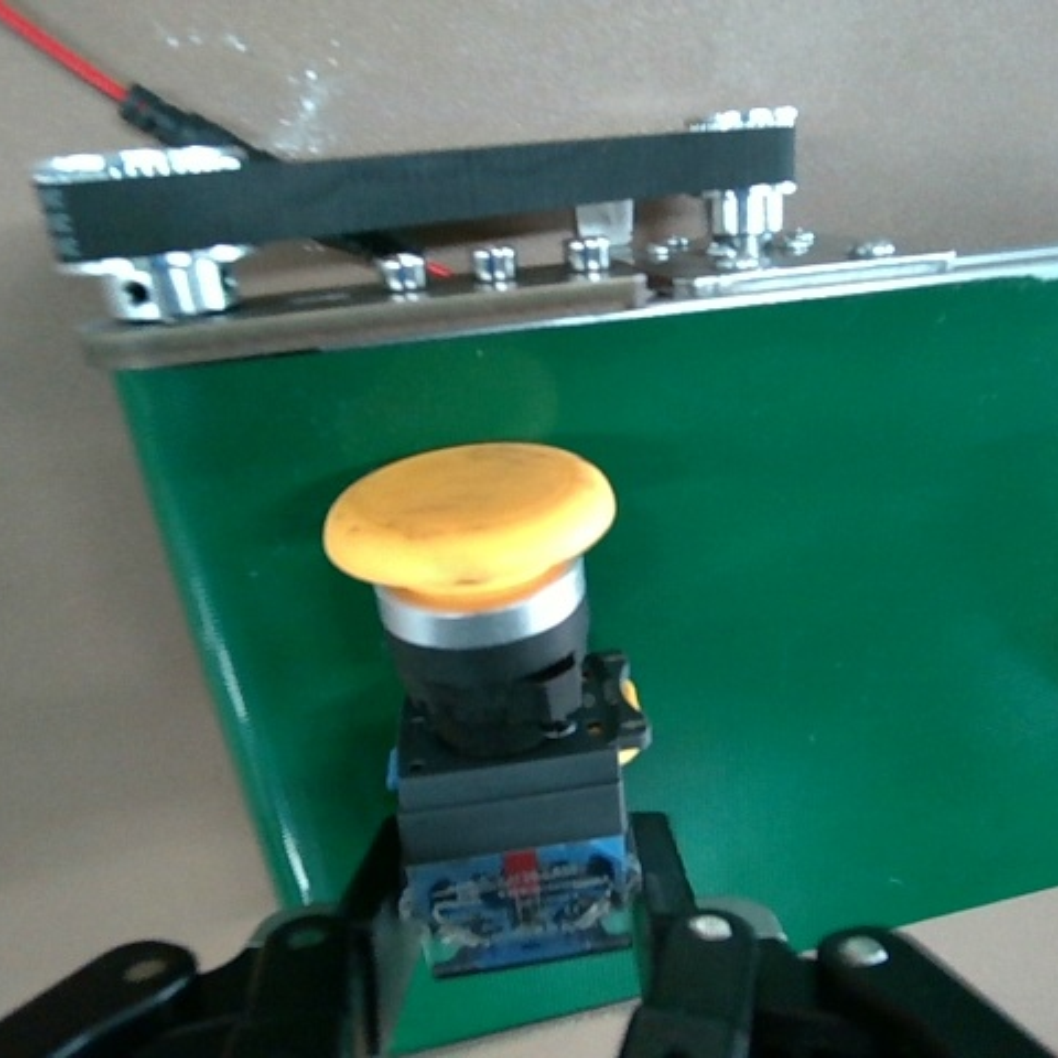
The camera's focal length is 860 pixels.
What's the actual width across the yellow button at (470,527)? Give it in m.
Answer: 0.038 meters
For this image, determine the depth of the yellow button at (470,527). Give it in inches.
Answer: 4.3 inches
